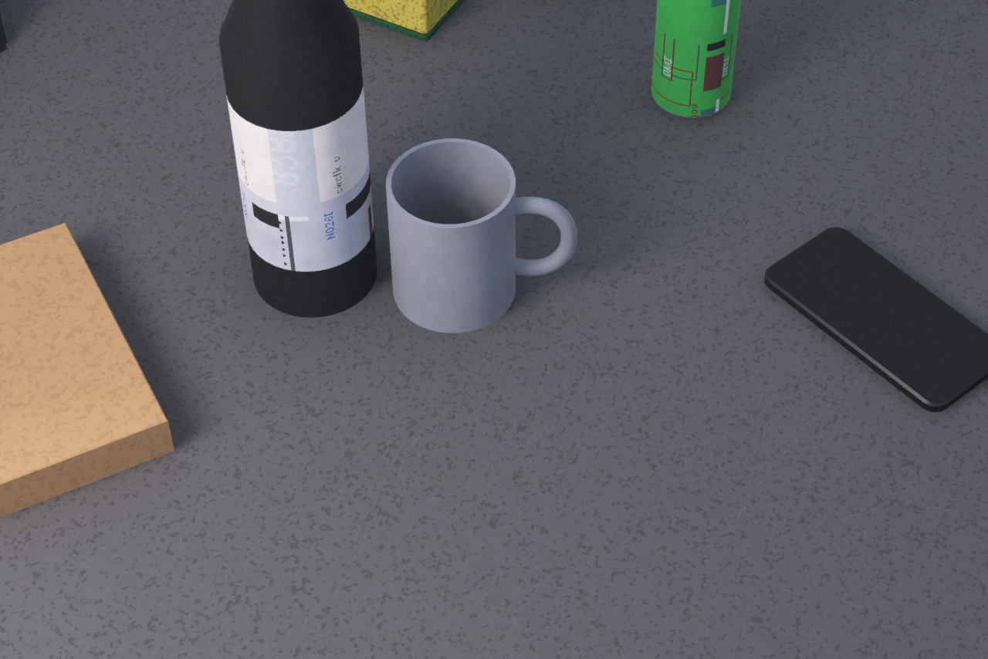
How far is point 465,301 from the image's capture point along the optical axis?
1130mm

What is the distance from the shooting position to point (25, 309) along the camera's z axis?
1126 mm

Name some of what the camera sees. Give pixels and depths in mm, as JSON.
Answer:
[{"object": "mug", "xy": [463, 256], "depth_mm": 1102}]

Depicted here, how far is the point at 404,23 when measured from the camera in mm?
1327

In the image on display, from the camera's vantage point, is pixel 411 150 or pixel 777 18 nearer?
pixel 411 150

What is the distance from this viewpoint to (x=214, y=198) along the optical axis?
4.030ft

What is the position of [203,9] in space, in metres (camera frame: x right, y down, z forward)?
(-0.204, -0.225, 1.357)

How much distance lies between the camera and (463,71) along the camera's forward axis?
1310mm

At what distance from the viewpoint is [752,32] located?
1335 millimetres

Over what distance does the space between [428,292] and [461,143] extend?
0.089m

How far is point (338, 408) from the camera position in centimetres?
111.1

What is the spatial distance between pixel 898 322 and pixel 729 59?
21.9 centimetres

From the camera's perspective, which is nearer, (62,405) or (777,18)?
(62,405)

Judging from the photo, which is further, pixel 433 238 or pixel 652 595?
pixel 433 238

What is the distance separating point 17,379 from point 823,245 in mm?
488

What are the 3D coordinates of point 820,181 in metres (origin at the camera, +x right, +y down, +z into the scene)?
(0.209, -0.095, 1.235)

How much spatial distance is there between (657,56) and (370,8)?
212 mm

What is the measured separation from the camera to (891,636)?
1.005m
